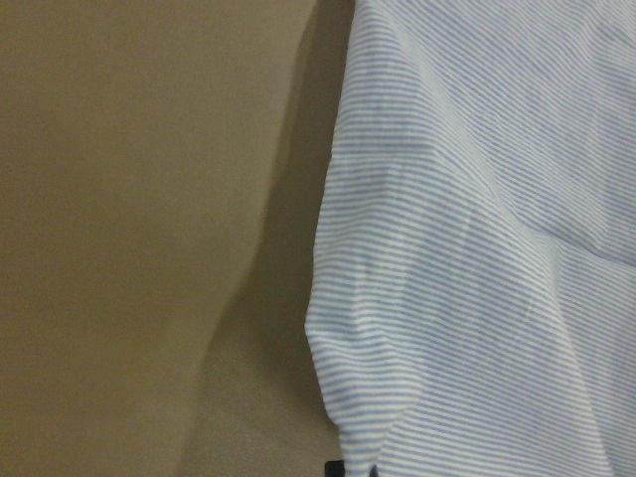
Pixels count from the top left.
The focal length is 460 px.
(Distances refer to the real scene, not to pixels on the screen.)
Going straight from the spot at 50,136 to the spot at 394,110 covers 11.7 cm.
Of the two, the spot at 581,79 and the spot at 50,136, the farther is the spot at 581,79.
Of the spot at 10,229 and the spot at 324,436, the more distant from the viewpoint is the spot at 324,436.
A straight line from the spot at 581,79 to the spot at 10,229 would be 25.8 cm long.
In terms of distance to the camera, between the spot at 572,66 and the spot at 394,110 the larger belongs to the spot at 572,66.
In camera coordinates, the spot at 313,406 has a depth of 18.6 cm.
